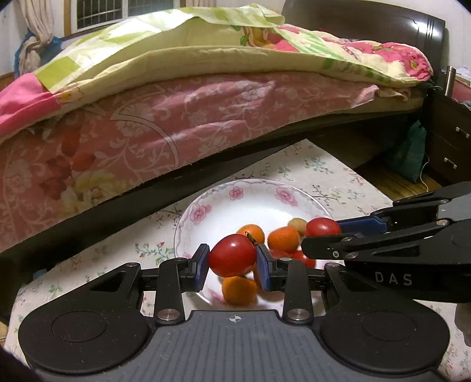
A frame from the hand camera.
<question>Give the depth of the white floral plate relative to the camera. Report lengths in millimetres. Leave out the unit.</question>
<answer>288</answer>
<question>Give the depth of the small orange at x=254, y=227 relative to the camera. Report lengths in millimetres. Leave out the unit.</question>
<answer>233</answer>
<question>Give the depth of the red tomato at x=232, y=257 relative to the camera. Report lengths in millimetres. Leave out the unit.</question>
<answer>138</answer>
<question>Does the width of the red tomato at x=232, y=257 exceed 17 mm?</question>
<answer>Yes.</answer>
